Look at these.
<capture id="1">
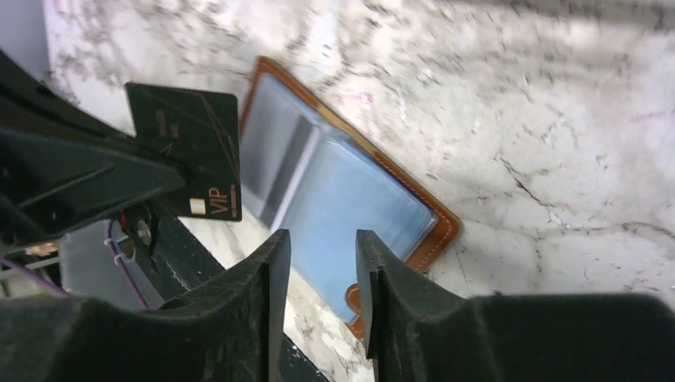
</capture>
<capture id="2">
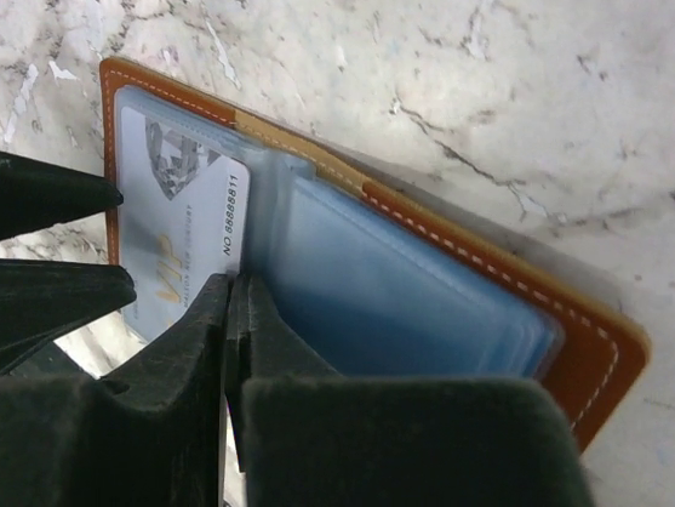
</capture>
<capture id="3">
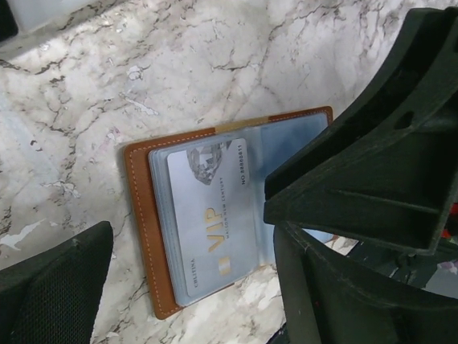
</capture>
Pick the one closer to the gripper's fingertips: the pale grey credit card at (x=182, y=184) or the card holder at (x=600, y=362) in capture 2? the pale grey credit card
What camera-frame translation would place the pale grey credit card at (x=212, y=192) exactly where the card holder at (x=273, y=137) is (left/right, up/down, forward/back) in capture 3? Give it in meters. right: 0.039 meters, up: 0.035 meters and forward: 0.021 meters
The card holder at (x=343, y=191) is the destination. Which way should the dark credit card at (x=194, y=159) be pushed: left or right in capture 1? right
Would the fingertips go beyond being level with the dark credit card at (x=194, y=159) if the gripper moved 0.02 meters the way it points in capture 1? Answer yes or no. no
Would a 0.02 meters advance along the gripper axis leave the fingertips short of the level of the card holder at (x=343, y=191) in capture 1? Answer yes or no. yes
